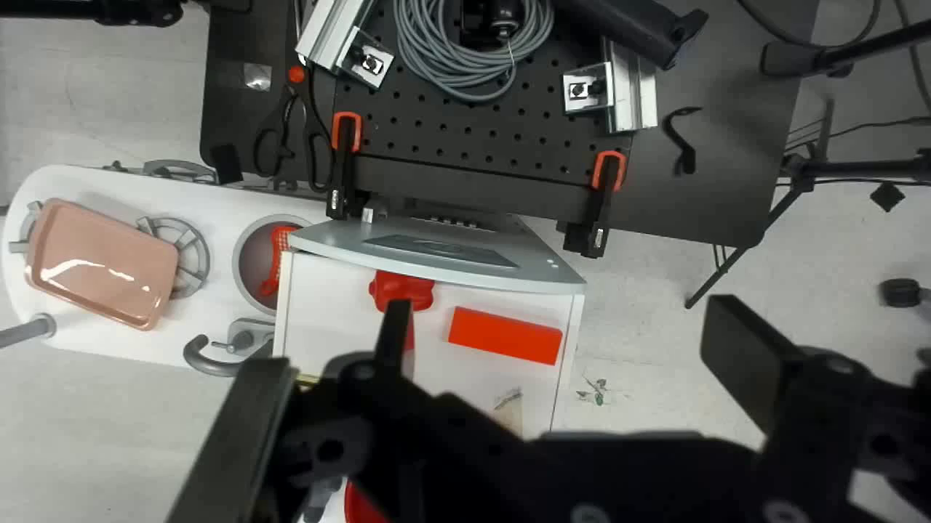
the orange block real-world length	3.6 in
the orange block width, estimated	1.2 in
the orange block depth (from camera)	17.2 in
depth of the pink tray	32.1 in
